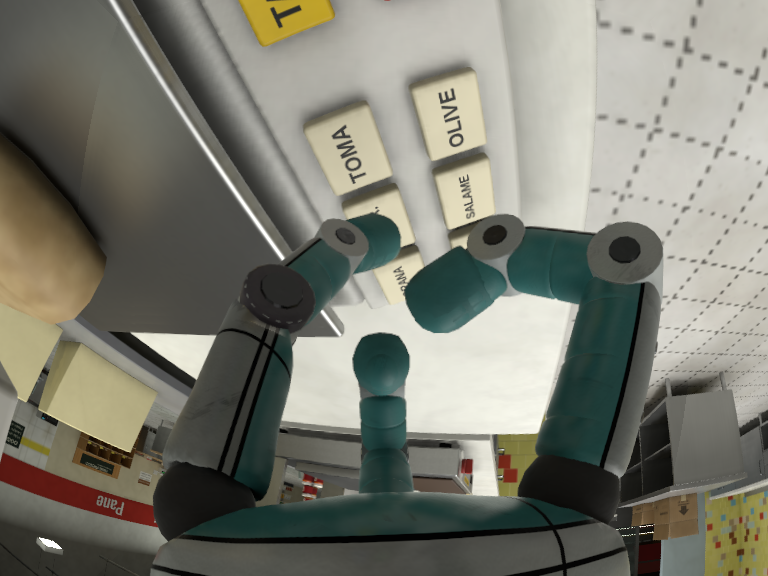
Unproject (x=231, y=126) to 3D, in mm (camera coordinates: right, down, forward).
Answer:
(-68, -71, 156)

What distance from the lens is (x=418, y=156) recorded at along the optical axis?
184 mm

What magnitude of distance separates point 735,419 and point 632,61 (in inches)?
111.01

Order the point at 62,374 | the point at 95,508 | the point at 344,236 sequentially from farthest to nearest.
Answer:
the point at 95,508, the point at 62,374, the point at 344,236

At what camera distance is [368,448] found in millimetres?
119

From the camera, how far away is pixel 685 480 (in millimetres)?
1962

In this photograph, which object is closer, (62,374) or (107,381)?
(62,374)

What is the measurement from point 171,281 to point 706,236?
1871 millimetres

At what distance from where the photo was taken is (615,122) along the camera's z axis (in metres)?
1.014

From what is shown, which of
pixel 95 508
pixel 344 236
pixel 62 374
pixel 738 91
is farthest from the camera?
pixel 95 508

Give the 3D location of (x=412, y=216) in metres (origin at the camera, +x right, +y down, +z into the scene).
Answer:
(0.016, -0.039, 0.213)

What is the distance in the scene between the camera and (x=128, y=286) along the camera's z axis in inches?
9.47

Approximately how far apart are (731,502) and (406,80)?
23.779 feet

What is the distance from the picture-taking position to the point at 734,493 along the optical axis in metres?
3.333

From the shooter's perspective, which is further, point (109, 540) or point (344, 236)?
point (109, 540)

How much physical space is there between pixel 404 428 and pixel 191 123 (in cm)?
13.2

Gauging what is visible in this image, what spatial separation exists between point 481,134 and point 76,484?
12041 mm

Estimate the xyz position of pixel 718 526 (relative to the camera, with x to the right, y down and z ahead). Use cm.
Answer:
(503.3, 358.9, 360.7)

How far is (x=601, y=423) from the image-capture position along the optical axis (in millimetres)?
47

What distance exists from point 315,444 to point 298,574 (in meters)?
1.025

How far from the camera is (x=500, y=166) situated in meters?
0.198

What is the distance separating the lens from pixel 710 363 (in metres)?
2.185

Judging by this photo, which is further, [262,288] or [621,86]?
[621,86]
